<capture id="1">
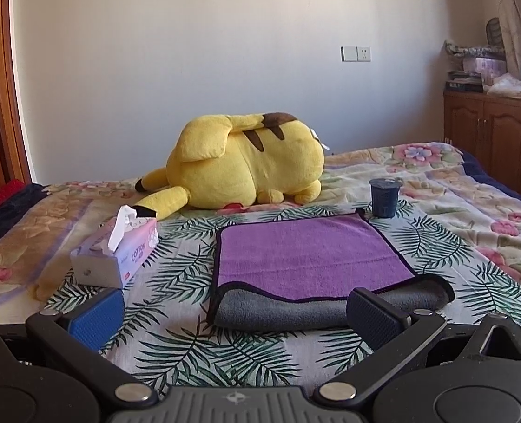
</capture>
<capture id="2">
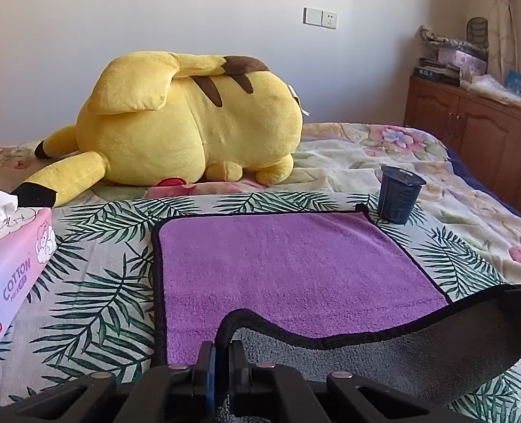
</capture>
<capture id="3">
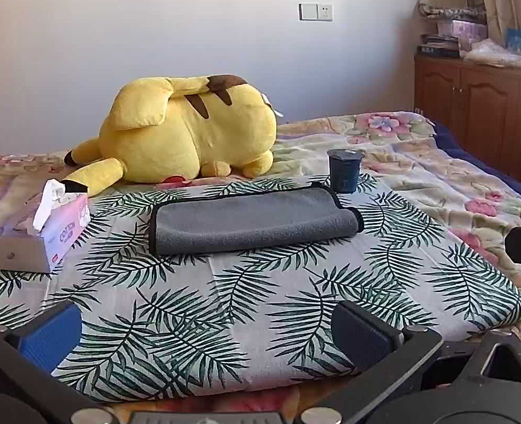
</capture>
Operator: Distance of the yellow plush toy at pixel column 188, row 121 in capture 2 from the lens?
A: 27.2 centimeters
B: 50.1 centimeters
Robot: B
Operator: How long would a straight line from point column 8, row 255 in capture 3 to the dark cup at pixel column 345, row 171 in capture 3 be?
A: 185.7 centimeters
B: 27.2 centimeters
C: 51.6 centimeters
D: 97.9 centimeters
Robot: C
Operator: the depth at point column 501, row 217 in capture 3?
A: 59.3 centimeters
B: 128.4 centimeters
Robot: A
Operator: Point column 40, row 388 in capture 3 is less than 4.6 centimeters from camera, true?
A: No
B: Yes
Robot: A
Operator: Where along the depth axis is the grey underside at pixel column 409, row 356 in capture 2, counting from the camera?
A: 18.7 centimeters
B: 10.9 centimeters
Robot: A
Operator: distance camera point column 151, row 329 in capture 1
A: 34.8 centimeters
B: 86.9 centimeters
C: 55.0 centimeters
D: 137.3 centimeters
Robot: A
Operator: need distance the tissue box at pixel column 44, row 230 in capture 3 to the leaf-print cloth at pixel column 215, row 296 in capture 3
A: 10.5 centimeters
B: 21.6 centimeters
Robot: B
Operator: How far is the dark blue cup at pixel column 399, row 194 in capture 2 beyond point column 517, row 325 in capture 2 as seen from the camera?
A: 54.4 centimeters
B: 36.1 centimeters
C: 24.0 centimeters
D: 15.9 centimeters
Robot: C
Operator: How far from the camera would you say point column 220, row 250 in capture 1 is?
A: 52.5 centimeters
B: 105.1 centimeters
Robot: A
